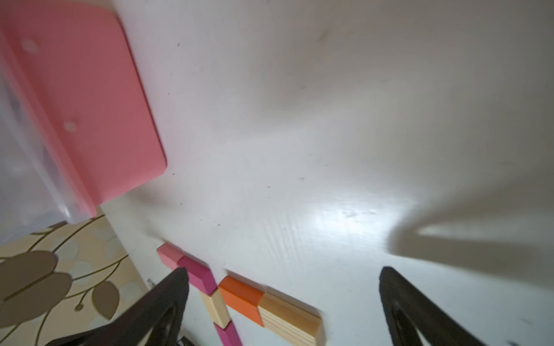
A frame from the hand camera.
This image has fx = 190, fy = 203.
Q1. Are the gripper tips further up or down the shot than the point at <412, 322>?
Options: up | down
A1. up

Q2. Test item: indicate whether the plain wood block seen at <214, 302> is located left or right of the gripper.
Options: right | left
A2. left

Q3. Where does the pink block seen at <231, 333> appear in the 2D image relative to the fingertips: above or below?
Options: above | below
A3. below

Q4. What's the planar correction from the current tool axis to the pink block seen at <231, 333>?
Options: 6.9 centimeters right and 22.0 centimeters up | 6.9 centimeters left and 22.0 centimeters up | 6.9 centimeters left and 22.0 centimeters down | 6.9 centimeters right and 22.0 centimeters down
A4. 6.9 centimeters left and 22.0 centimeters down

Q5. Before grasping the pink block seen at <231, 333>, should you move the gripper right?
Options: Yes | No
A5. No

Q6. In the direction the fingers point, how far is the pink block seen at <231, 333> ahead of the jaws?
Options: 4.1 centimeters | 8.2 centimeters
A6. 8.2 centimeters

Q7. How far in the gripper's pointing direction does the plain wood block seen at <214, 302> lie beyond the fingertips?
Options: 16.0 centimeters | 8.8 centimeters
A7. 8.8 centimeters

